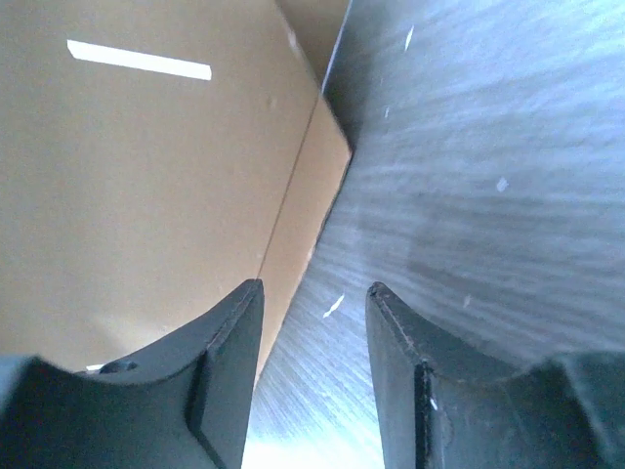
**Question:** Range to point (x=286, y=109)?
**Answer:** Approx. 223 mm

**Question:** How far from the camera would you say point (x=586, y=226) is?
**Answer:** Approx. 94 mm

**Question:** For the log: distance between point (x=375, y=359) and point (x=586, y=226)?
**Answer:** Approx. 62 mm

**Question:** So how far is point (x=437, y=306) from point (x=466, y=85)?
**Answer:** Approx. 71 mm

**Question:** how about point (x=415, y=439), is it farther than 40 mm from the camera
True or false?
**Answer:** True

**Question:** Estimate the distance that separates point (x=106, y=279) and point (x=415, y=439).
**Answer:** Approx. 256 mm

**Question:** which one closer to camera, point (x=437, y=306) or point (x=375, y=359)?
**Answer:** Point (x=375, y=359)

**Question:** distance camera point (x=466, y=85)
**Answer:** Approx. 131 mm

